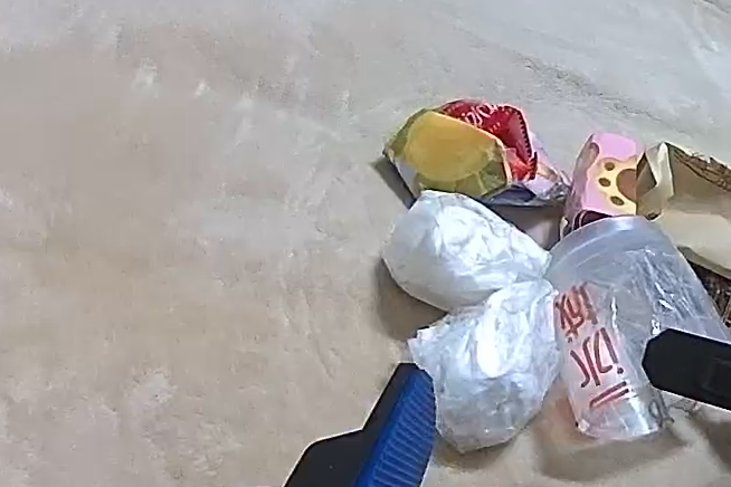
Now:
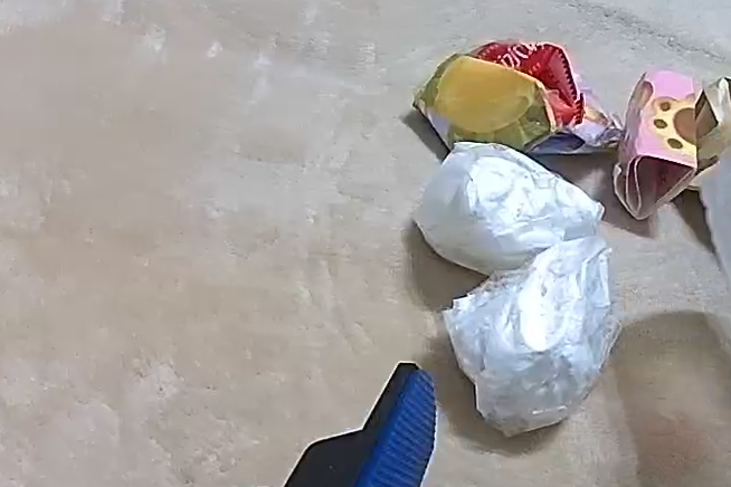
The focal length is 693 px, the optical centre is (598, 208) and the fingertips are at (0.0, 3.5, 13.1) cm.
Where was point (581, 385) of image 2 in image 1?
[528, 409]
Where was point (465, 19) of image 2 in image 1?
[431, 73]
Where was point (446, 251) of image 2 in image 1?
[411, 288]
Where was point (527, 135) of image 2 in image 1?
[485, 187]
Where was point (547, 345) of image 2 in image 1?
[499, 373]
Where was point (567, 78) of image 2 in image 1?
[523, 137]
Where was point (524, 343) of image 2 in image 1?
[480, 370]
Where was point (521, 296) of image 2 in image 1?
[478, 329]
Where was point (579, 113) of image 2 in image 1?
[533, 169]
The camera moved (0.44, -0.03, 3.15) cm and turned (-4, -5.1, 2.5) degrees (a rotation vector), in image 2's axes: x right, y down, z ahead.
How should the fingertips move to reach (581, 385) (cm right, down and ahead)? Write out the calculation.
In image 1: (528, 409)
Lens distortion: too large to triangulate
Depth: about 20.2 cm
Right of the camera = (x - centre x) * depth / focal length = (581 - 598) * 20.2 / 693 = -0.5 cm
Down from the camera = (y - centre y) * depth / focal length = (385 - 208) * 20.2 / 693 = 5.2 cm
Offset = (right, down, depth) - fingertips = (-0.5, 5.2, 20.2) - (0.0, 3.5, 13.1) = (-0.5, 1.7, 7.1) cm
Would the fingertips close on that exact spot? no
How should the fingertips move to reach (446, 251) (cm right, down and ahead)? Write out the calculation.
In image 1: (411, 288)
Lens distortion: too large to triangulate
Depth: about 23.2 cm
Right of the camera = (x - centre x) * depth / focal length = (446 - 598) * 23.2 / 693 = -5.1 cm
Down from the camera = (y - centre y) * depth / focal length = (251 - 208) * 23.2 / 693 = 1.4 cm
Offset = (right, down, depth) - fingertips = (-5.1, 1.4, 23.2) - (0.0, 3.5, 13.1) = (-5.1, -2.1, 10.1) cm
Would the fingertips close on that exact spot? no
